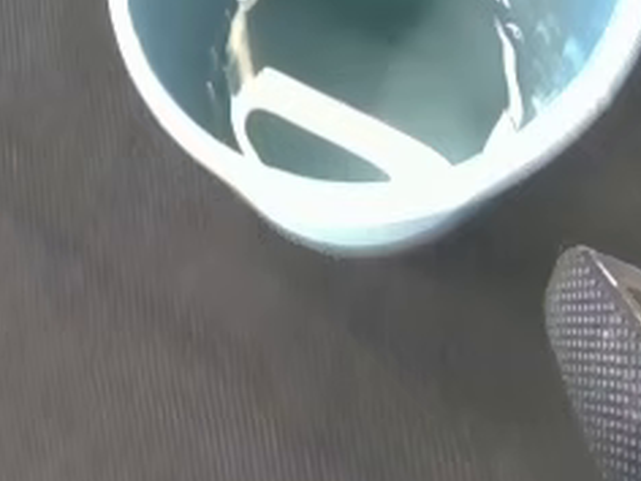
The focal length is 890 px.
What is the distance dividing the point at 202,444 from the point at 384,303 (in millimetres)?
57

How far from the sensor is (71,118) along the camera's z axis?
22.7 centimetres

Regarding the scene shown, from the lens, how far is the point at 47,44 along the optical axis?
9.04 inches

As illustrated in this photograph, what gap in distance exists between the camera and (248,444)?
0.711 feet

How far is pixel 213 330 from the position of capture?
0.22 m

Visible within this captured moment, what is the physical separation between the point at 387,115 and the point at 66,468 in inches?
4.68

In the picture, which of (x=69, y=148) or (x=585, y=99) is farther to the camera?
(x=69, y=148)

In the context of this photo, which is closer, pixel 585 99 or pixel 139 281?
pixel 585 99

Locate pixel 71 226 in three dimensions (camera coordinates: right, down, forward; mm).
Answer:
(-65, -4, 224)

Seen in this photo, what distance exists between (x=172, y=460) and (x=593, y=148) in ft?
0.41

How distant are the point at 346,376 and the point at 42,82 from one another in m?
0.11

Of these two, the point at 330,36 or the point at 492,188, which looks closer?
the point at 492,188

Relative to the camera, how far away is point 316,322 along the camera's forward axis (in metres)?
0.22

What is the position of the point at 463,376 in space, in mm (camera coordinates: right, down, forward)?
(33, 33, 218)

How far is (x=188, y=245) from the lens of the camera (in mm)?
223

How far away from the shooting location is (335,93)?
0.22 m

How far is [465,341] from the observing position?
8.60 inches

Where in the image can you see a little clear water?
(349, 131)
